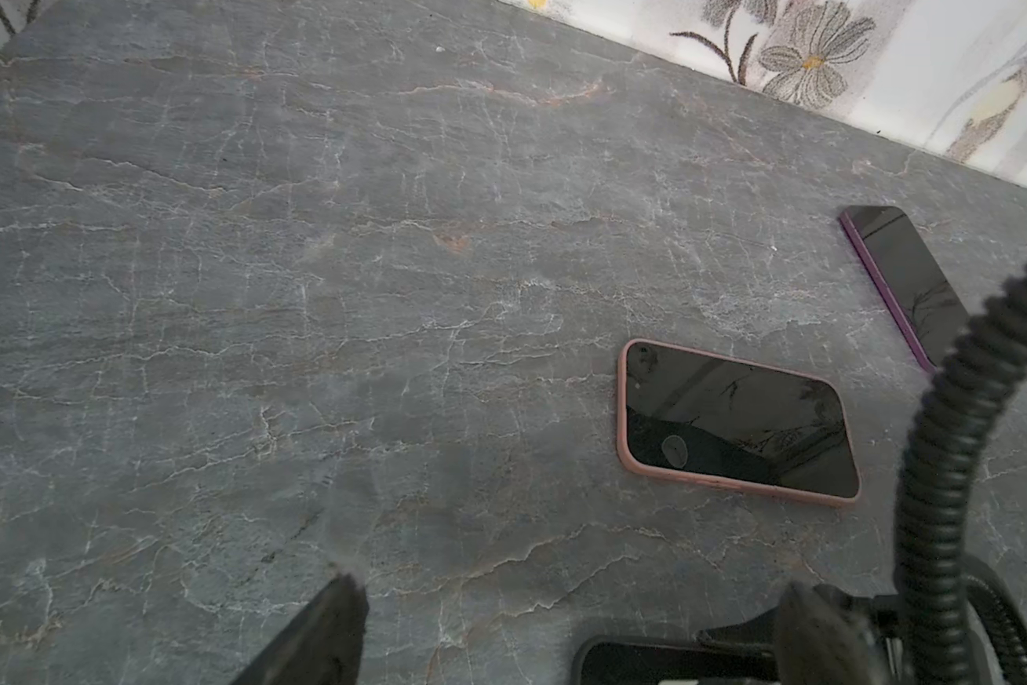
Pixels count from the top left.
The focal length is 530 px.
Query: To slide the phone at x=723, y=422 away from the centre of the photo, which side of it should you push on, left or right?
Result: Left
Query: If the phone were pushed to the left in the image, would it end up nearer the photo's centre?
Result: Yes
